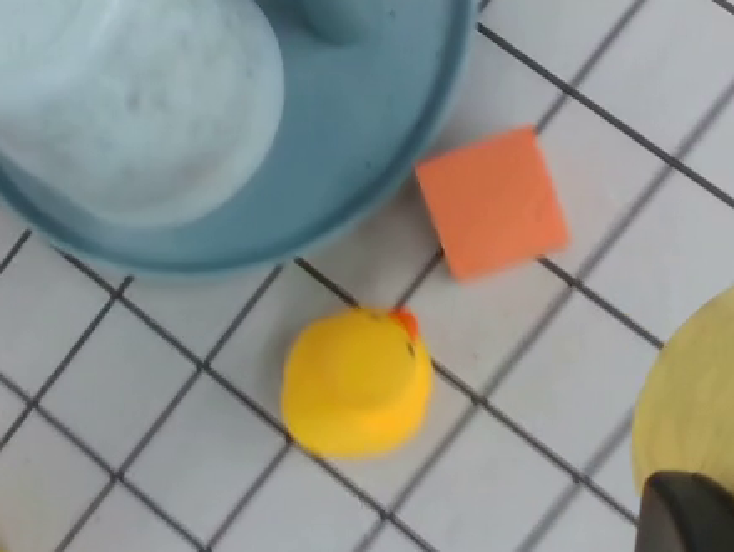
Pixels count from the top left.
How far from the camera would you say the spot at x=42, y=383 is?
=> Looks like 35.0 cm.
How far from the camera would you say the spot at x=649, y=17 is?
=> Looks like 32.8 cm.
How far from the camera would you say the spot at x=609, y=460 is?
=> Looks like 31.8 cm.
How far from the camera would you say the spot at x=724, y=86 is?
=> Looks like 32.2 cm.
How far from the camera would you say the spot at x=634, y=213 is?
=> Looks like 32.4 cm.
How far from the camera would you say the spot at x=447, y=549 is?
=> Looks like 32.3 cm.
